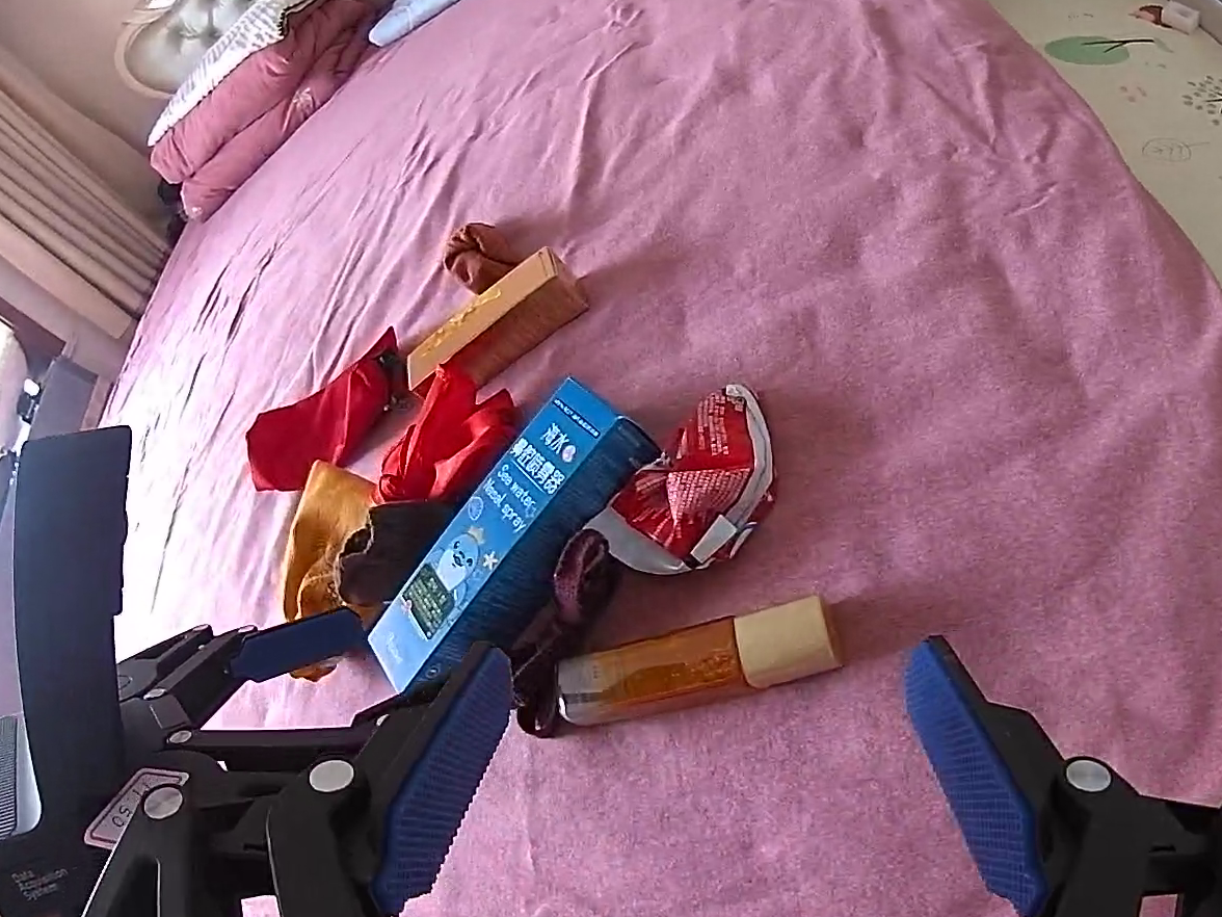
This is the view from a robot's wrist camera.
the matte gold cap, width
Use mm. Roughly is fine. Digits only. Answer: 37
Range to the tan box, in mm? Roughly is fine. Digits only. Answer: 364
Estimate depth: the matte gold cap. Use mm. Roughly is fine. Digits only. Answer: 234
